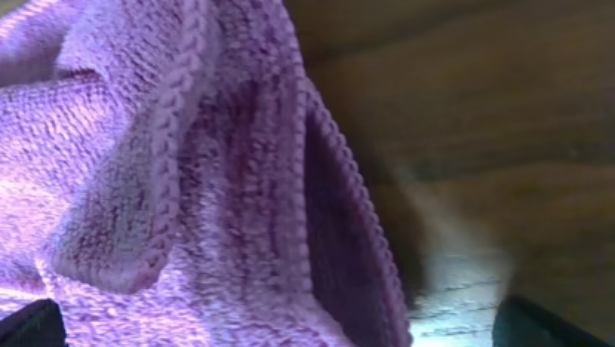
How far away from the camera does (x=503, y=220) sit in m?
0.099

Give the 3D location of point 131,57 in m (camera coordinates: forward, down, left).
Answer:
(0.091, -0.023, 0.034)

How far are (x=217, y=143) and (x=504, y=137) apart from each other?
0.183 feet

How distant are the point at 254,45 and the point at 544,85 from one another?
2.15 inches

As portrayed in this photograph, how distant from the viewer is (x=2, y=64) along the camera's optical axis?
0.131 meters

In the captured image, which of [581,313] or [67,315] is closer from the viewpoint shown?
[581,313]

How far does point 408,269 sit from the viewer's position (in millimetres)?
108

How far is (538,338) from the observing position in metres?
0.082

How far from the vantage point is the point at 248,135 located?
0.295ft

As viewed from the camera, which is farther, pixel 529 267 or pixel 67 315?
pixel 67 315

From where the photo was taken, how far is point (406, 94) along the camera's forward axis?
10.1cm

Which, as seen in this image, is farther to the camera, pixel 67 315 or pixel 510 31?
pixel 67 315

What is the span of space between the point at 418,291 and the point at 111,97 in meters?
0.078

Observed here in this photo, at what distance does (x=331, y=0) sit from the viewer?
102 mm

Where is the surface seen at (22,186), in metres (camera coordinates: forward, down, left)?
(0.119, 0.003, 0.074)

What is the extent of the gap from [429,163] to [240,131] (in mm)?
40

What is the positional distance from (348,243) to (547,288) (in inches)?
1.56

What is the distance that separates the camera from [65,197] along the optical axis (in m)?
0.116

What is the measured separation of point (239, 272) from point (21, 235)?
7.7 centimetres

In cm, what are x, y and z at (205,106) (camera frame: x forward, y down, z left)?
(9.1, -1.3, 2.0)

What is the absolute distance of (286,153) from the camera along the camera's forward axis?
0.284ft
